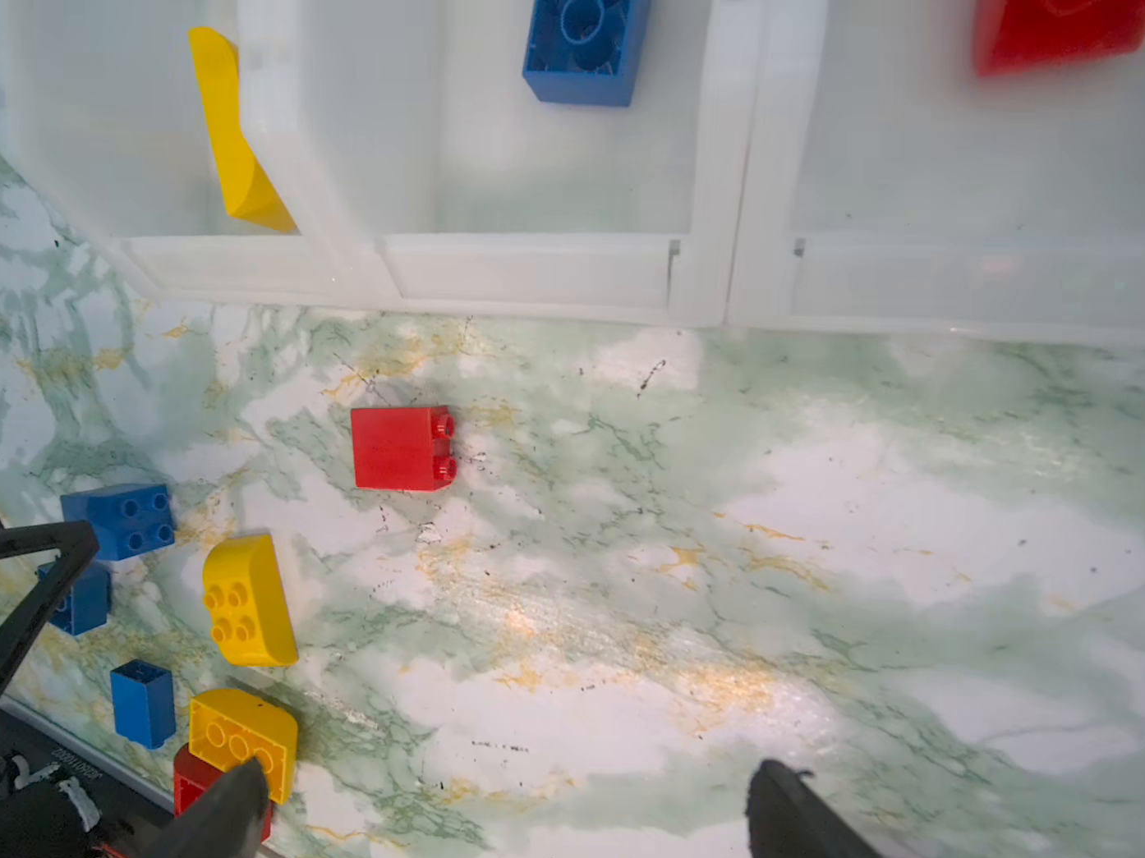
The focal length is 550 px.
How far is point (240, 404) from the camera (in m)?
0.273
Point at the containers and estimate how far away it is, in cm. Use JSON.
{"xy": [521, 273], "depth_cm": 16.9}
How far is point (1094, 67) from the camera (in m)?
0.143
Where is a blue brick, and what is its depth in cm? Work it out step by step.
Pixel: (581, 52)
Opposite edges: (526, 49), (640, 54)
Size in pixels = √((640 - 526)² + (54 - 49)²) = 114 px
Physical size ≈ 3.4 cm
Distance from the camera = focal length · physical size / size in pixels = 550 · 3.4 / 114 = 16.4 cm
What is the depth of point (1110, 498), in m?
0.157
